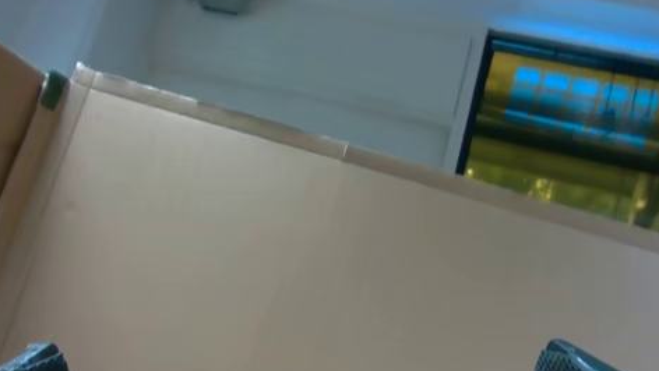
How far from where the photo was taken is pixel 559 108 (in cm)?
256.8

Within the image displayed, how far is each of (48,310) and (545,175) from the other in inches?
95.61

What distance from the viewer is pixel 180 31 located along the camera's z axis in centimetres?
274.9

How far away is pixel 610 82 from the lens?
101.27 inches

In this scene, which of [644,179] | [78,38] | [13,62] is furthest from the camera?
[644,179]

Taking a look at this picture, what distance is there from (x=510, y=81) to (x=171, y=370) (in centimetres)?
244.6

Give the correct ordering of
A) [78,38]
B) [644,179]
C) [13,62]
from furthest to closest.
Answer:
1. [644,179]
2. [78,38]
3. [13,62]

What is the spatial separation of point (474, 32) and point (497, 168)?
79.5 cm

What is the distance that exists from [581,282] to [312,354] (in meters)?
0.450

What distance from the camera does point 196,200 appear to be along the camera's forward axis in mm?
779

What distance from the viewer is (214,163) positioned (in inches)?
31.22

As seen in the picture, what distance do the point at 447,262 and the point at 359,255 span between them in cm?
14.4

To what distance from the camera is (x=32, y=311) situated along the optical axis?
740 millimetres

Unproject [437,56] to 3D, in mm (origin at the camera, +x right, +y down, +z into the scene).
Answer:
(609, -729, 2639)

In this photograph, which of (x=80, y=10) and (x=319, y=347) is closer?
(x=319, y=347)

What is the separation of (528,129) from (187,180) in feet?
7.352

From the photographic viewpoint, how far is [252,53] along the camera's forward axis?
8.846 ft

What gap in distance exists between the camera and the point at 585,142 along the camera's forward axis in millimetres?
2526

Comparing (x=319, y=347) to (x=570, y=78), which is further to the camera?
(x=570, y=78)

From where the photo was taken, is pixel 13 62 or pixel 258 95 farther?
pixel 258 95

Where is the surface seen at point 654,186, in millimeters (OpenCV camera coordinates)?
(1709, 7, 2461)

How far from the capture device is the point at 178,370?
0.721 metres

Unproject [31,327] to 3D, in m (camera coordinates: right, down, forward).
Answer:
(-0.511, 0.243, 0.735)
